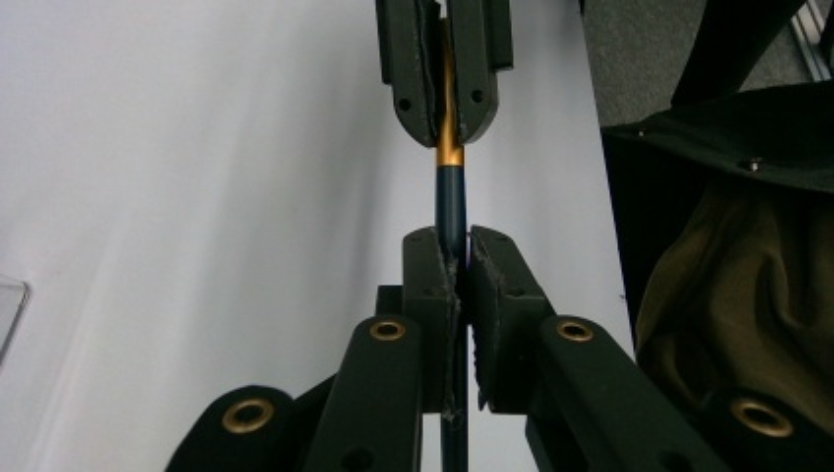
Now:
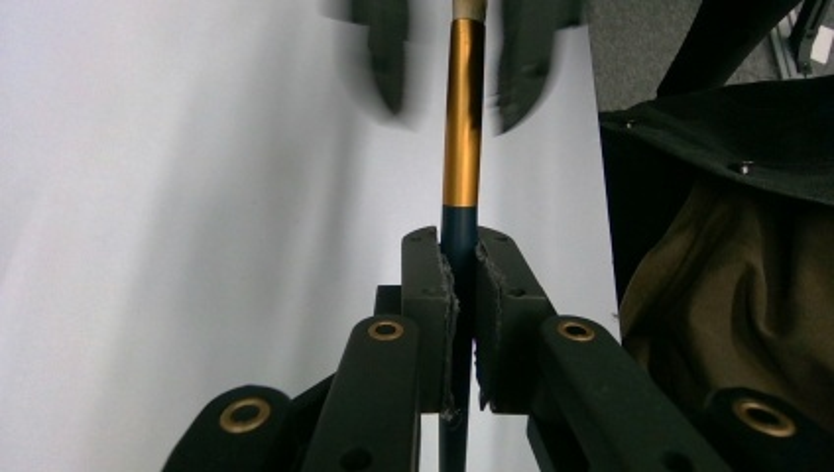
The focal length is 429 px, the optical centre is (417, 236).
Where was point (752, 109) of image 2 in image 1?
[764, 110]
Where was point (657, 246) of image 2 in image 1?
[676, 246]
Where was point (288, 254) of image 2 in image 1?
[324, 255]
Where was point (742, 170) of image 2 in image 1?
[752, 167]
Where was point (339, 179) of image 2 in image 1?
[367, 190]
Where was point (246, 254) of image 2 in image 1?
[288, 257]
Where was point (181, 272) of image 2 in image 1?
[234, 274]
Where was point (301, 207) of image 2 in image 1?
[335, 215]
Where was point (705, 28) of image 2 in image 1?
[711, 39]
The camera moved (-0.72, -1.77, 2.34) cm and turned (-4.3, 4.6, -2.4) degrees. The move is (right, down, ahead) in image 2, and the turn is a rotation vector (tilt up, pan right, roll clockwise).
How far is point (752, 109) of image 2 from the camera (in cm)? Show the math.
In image 1: (764, 110)
Lens distortion: small
Without the rotation = (764, 110) rotated by (4.3, -4.6, 2.4) degrees = (723, 96)
Disparity in x = 723 - 752 = -29 px
Pixels from centre = 723 - 417 = 306 px
Depth = (focal length * move right - pixels from centre * move ahead) / disparity = (429 * (-0.72) - 306 * 2.34) / (-29) = (-308.88 - 716.04) / (-29) = -1024.92 / (-29) = 35.3 cm
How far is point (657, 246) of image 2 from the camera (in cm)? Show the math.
In image 1: (676, 246)
Lens distortion: small
Without the rotation = (676, 246) rotated by (4.3, -4.6, 2.4) degrees = (631, 224)
Disparity in x = 631 - 657 = -26 px
Pixels from centre = 631 - 417 = 214 px
Depth = (focal length * move right - pixels from centre * move ahead) / disparity = (429 * (-0.72) - 214 * 2.34) / (-26) = (-308.88 - 500.76) / (-26) = -809.64 / (-26) = 31.1 cm
